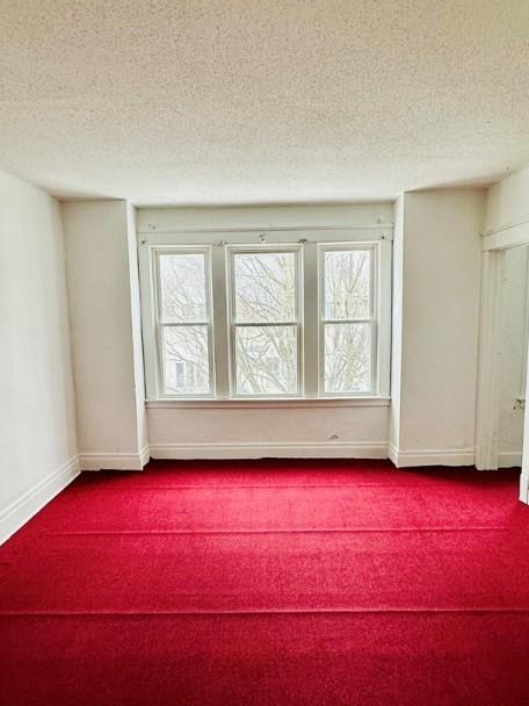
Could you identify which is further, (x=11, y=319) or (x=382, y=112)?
(x=11, y=319)

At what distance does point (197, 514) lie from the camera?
317cm

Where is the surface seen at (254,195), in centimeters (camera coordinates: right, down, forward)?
(-9, -136, 391)

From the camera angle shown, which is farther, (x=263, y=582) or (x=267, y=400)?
(x=267, y=400)

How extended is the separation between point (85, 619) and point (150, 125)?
8.44 feet

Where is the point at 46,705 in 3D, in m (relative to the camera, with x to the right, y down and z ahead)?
(-0.83, 1.35, 1.57)

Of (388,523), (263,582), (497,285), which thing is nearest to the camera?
(263,582)

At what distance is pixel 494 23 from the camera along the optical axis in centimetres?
169

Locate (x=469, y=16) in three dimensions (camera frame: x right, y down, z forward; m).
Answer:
(0.72, -1.18, 1.65)

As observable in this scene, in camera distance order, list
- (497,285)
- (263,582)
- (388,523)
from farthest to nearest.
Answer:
(497,285)
(388,523)
(263,582)

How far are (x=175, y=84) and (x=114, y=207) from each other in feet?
7.12

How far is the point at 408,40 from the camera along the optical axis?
1.77 m

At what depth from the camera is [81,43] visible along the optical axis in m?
1.71

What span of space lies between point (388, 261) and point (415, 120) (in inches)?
74.3

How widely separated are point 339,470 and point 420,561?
1.54 m

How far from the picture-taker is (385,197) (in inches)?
162

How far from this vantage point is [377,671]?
173 centimetres

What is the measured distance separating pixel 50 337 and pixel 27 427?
2.69 feet

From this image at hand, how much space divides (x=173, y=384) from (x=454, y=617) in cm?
316

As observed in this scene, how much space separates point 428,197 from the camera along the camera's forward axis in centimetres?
397

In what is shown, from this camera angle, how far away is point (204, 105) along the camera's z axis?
2.22 m

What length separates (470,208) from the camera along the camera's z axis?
3.97 metres
